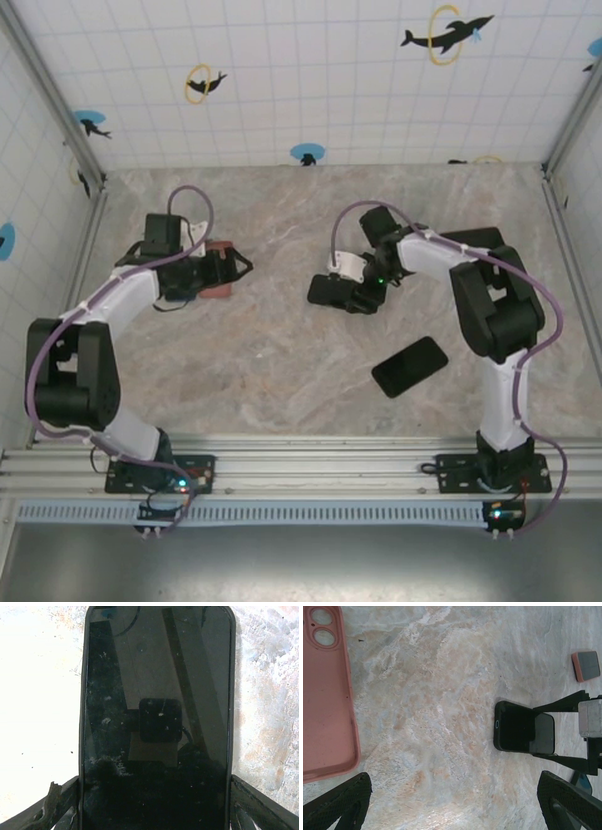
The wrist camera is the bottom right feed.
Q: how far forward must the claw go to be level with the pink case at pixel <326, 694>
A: roughly 0.073 meters
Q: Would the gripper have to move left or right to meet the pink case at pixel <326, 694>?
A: left
